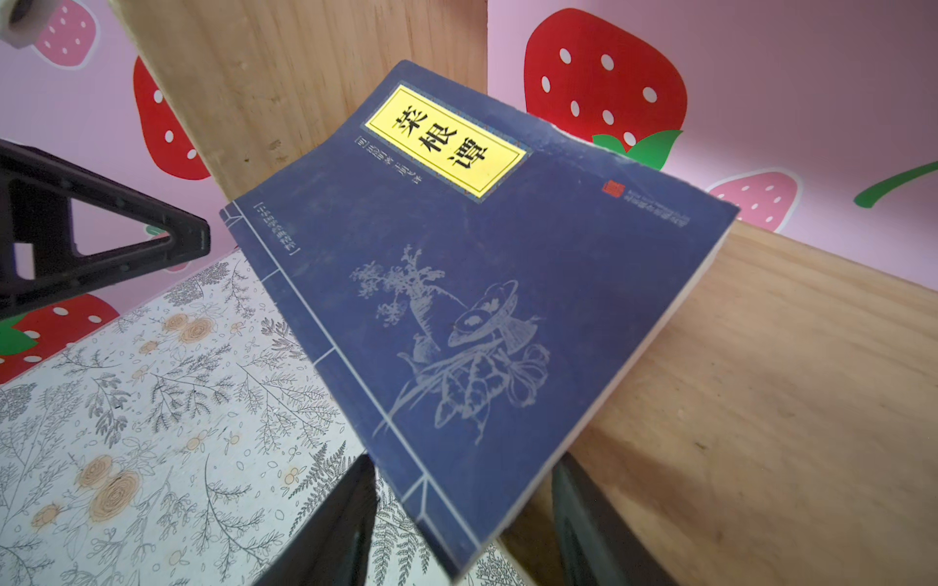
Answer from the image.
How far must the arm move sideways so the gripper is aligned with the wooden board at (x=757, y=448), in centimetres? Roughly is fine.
right 10 centimetres
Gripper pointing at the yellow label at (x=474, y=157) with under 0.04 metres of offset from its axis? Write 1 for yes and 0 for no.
0
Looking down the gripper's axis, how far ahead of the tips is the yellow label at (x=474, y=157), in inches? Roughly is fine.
~4 inches
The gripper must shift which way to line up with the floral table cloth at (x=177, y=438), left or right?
left
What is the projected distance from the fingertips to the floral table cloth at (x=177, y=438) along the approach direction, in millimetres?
~179 millimetres
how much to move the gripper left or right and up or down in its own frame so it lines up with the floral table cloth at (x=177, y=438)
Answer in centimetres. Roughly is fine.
left 29 centimetres / down 20 centimetres
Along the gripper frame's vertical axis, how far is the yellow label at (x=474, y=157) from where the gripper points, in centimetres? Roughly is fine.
up 7 centimetres
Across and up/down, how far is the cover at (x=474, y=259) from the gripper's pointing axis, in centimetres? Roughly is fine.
right 1 centimetre / up 4 centimetres
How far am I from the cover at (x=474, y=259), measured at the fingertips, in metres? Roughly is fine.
~0.07 metres
